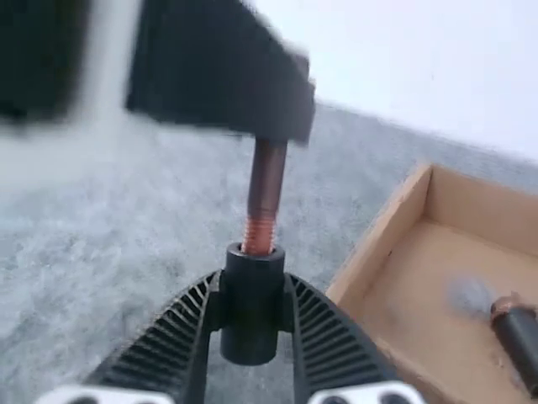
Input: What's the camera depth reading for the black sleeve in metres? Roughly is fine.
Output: 0.11 m
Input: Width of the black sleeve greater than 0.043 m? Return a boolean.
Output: False
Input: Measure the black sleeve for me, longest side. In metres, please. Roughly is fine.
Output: 0.03 m
